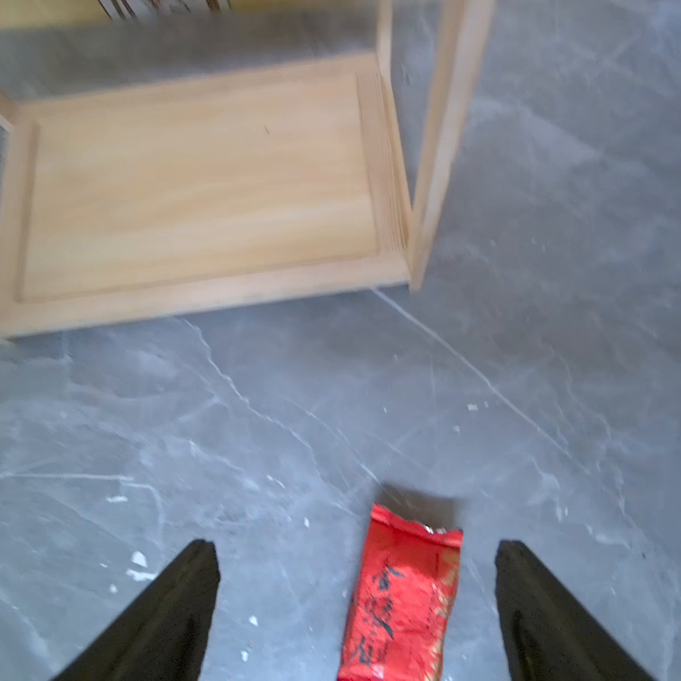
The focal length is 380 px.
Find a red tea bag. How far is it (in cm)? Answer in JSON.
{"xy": [403, 599], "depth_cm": 21.2}
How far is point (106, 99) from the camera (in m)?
0.303
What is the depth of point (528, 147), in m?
0.304
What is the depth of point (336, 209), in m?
0.274
